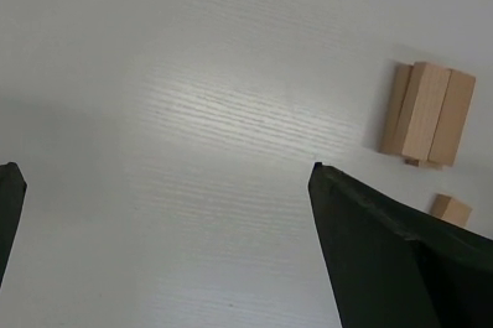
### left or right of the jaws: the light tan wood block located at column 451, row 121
right

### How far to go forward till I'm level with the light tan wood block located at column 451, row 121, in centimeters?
15.8 centimeters

